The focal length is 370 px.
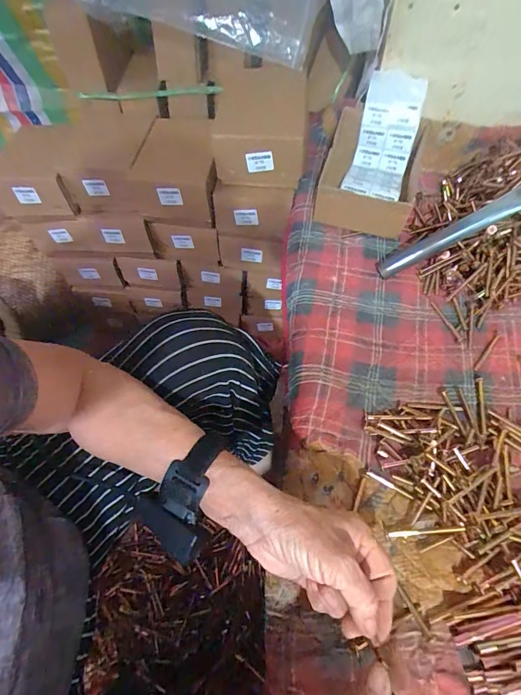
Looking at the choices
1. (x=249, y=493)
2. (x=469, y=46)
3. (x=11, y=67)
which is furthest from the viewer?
(x=11, y=67)

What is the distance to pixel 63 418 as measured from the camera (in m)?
0.299

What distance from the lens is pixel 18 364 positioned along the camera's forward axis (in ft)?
0.891

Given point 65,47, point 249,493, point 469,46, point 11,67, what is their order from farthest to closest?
point 11,67, point 65,47, point 469,46, point 249,493

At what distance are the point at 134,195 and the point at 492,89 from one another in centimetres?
60.6

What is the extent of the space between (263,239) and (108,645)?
73.5 cm

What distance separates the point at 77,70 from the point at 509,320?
2.770 feet

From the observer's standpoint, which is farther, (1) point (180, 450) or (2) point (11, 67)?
(2) point (11, 67)

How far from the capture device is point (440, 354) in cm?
45.9

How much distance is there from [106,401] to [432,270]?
0.458 meters

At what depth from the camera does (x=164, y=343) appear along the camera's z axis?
0.357 m

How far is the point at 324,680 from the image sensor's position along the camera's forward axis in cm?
29.1

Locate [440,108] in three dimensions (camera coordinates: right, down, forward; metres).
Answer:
(0.303, -0.403, 0.616)

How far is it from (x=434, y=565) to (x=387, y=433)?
124mm

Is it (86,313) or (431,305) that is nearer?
(431,305)

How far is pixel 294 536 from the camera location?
0.261 m

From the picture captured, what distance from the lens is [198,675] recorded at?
1.797 ft

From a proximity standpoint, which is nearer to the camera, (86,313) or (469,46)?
(469,46)

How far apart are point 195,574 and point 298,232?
0.592 m

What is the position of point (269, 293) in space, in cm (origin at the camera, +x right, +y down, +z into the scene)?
(2.1, -12.2, 82.4)

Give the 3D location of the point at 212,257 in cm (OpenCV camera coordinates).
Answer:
(-9.3, -17.6, 71.5)

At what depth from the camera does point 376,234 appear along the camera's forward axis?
555mm

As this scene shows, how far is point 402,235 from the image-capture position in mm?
559
